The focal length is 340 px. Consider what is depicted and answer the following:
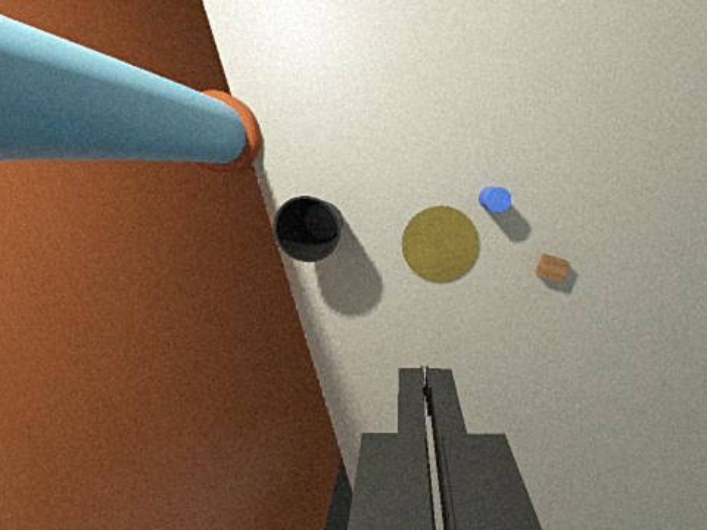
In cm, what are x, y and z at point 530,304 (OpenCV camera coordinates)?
(24.0, 5.3, 42.7)

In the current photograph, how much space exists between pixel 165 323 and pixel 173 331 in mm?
23

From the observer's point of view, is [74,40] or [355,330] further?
[74,40]

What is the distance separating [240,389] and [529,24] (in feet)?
2.88

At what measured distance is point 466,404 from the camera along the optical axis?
0.48m

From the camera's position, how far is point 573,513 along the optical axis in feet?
1.63

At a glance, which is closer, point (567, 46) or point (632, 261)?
point (567, 46)

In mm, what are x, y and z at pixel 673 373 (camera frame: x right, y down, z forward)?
(449, 153, 417)

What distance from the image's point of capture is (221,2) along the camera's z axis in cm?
40.2

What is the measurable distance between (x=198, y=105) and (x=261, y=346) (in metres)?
0.76

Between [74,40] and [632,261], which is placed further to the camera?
[74,40]

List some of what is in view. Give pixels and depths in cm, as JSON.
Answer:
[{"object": "cup", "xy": [308, 228], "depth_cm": 44.6}, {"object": "coaster", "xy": [439, 243], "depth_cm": 42.3}, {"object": "cylinder", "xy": [495, 199], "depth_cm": 36.3}, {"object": "block", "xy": [553, 267], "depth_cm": 39.2}]

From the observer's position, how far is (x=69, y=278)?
530 mm

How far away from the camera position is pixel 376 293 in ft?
1.50

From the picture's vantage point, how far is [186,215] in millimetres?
795

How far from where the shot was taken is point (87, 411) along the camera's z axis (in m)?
0.51

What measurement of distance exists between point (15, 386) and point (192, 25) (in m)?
0.95

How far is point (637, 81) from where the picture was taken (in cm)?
34.5
